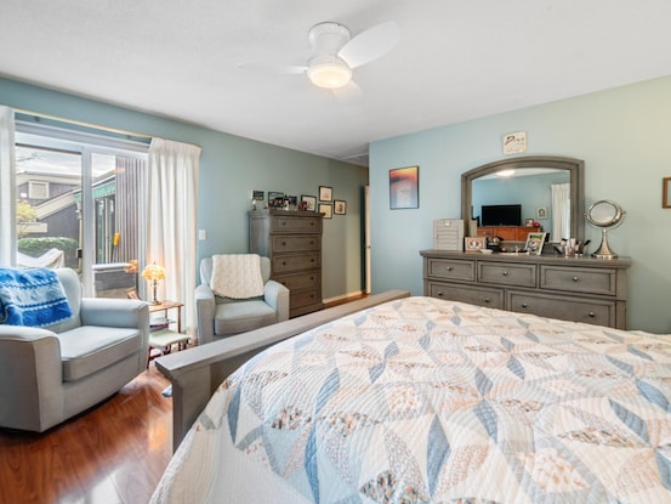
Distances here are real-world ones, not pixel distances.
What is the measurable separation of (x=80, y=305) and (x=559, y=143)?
14.2 feet

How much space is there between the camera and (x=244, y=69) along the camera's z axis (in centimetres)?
236

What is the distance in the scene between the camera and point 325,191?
5.24 metres

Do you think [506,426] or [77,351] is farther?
[77,351]

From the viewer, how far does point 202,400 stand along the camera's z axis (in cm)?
120

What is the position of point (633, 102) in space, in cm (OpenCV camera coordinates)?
(242, -121, 261)

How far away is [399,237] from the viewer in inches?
162

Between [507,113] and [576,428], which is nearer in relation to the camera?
[576,428]

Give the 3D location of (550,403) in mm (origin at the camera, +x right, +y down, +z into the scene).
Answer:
(564, 398, 842)

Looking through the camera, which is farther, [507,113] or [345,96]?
[507,113]

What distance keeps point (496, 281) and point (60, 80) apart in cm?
395

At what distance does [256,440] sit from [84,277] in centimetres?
302

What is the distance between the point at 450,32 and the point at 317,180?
332 centimetres

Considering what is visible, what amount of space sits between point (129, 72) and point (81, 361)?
2.02 m

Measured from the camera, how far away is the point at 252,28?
1881 mm

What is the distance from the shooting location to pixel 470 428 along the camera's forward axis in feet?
2.50

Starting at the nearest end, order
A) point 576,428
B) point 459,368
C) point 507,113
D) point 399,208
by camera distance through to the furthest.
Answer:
point 576,428 < point 459,368 < point 507,113 < point 399,208

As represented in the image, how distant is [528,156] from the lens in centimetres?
314

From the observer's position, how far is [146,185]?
133 inches

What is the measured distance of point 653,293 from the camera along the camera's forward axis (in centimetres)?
260

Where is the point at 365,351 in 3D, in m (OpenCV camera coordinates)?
(0.11, 0.37, 1.21)

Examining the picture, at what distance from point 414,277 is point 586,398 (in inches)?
124

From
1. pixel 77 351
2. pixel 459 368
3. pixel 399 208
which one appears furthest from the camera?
pixel 399 208
